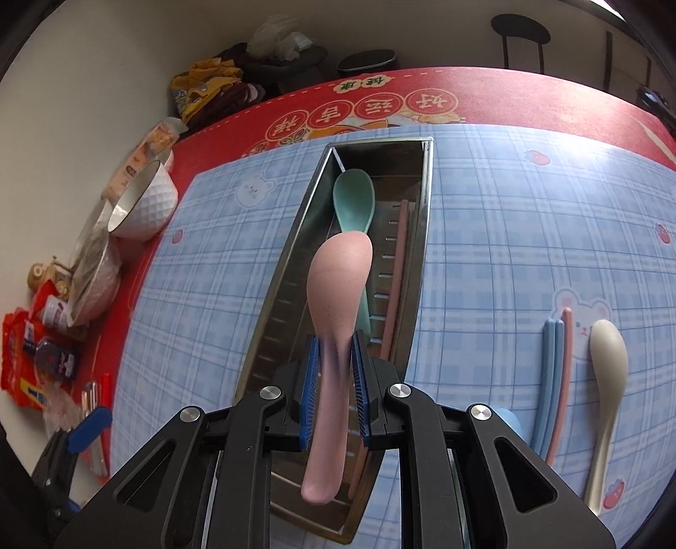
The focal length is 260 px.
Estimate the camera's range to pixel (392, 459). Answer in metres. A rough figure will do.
0.13
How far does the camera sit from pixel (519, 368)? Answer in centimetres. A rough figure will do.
13
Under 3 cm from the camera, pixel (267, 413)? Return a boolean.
False
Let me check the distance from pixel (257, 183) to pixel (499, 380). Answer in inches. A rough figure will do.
13
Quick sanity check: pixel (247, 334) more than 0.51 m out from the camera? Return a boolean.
False
